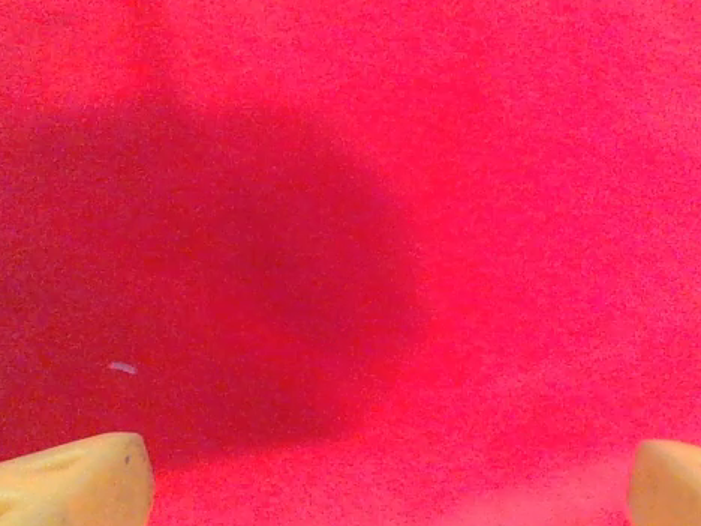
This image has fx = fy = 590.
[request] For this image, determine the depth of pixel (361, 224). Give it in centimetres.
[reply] 15.3 cm
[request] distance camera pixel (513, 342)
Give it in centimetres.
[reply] 16.0 cm
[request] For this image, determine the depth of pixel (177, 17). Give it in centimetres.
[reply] 14.5 cm
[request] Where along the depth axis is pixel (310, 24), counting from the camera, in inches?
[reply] 5.9 in
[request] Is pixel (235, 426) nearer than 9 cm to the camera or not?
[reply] Nope
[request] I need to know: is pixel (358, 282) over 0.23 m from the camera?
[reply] Nope
